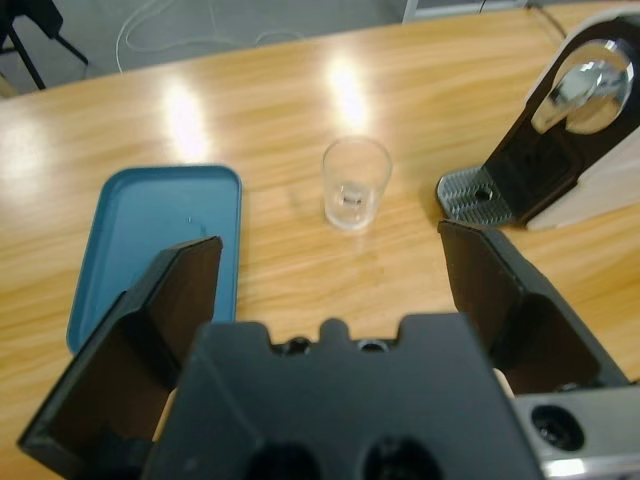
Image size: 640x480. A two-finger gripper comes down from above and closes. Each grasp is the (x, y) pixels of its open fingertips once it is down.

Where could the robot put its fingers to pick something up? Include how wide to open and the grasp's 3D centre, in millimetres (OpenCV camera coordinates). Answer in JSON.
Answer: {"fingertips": [[81, 253], [106, 252]], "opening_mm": 29, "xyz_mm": [-267, -7, 340]}

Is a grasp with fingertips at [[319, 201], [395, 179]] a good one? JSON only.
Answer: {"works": true}

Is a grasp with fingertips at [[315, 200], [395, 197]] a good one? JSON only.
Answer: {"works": true}

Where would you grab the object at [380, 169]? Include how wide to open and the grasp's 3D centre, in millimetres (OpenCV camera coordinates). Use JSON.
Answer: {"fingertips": [[313, 174], [395, 188]], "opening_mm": 90, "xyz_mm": [30, -84, 320]}

